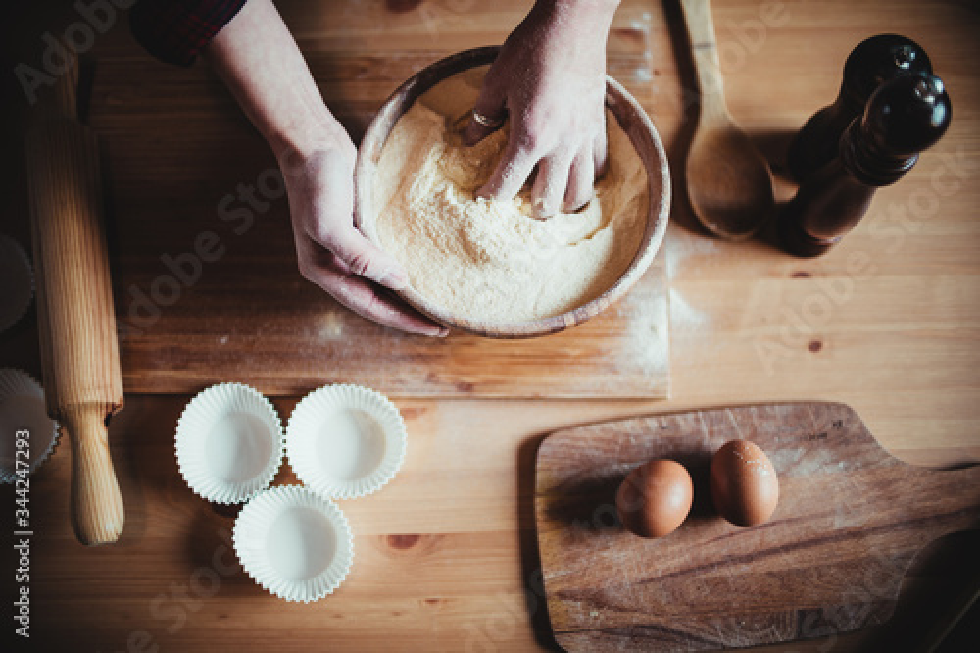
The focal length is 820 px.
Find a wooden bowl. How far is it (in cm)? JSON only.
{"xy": [626, 122], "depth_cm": 49.5}
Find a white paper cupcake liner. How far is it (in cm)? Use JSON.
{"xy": [294, 544], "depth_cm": 52.9}
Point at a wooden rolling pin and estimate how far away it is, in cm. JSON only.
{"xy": [77, 302], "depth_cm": 51.6}
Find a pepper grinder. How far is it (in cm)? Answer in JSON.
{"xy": [867, 161], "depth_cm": 47.4}
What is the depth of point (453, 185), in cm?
49.6
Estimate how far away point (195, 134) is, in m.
0.578
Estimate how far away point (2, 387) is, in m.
0.548
